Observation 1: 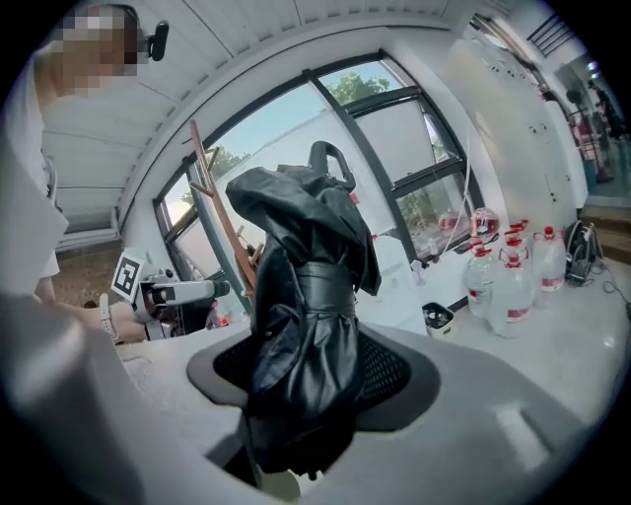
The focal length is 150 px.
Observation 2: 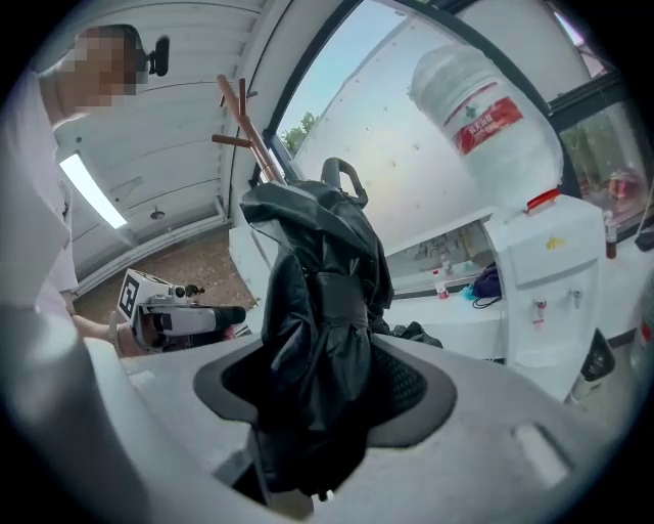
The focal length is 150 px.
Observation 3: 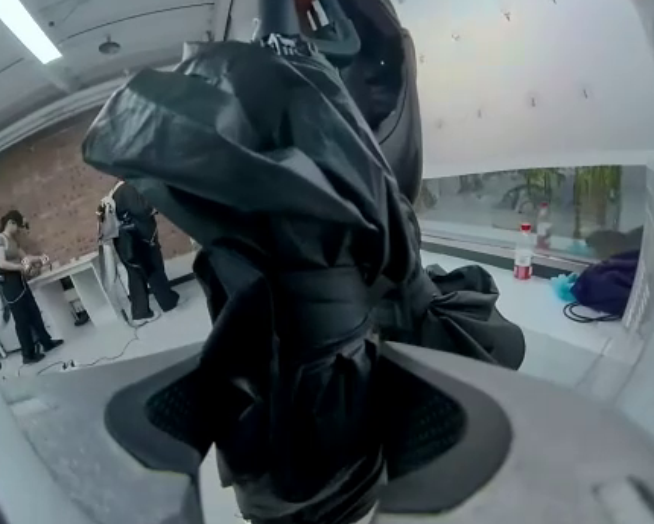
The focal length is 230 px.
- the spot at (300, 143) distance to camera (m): 0.079
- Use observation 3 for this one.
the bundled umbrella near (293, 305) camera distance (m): 0.091
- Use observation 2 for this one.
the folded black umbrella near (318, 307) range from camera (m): 0.089
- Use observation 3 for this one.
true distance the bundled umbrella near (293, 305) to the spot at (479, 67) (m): 1.050
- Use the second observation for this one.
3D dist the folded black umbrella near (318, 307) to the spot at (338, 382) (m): 0.044
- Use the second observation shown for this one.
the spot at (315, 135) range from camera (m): 1.149
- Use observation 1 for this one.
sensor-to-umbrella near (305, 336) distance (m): 0.082
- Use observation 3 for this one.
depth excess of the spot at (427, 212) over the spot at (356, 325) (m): 1.126
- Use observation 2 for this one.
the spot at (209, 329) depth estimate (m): 0.134
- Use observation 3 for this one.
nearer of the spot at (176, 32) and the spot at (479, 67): spot at (479, 67)
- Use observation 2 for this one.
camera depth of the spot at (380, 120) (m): 0.755
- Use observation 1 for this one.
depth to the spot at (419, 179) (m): 1.014
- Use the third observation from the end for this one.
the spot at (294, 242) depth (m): 0.093
